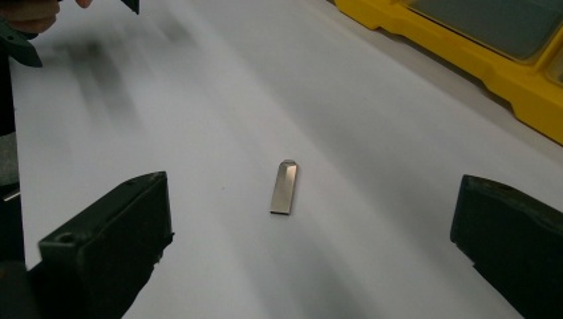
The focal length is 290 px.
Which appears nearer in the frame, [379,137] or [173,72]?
[379,137]

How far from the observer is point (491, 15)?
0.19 meters

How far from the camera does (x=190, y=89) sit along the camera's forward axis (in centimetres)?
26.0

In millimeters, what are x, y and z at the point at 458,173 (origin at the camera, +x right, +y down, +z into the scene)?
(111, 9, 179)

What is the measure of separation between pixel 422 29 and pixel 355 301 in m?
0.21

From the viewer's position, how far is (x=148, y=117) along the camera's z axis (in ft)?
0.81

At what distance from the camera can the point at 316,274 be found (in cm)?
15.7

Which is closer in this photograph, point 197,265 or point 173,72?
point 197,265

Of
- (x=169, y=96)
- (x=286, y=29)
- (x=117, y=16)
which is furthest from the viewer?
(x=117, y=16)

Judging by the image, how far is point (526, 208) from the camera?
2.64 inches

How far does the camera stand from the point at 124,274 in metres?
0.06

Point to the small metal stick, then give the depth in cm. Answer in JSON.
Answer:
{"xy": [284, 186], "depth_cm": 18.9}

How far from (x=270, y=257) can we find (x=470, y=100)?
0.18 metres

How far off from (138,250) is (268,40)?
0.850 ft

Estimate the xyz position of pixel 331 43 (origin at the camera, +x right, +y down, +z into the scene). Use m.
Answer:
(0.047, -0.109, 0.270)

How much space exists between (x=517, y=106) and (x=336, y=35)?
0.16 metres

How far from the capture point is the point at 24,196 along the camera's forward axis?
21.8 centimetres

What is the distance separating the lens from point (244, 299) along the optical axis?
15.5 centimetres
